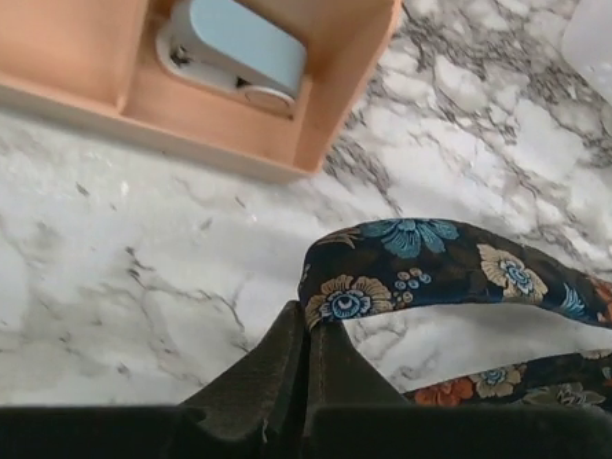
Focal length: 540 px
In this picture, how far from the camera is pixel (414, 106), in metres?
0.296 m
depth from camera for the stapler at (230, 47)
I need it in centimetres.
21.6 cm
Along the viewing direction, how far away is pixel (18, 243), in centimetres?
23.4 cm
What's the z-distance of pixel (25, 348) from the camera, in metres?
0.234 m
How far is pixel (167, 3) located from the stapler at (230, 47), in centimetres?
3.6 cm
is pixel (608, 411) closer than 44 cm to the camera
yes
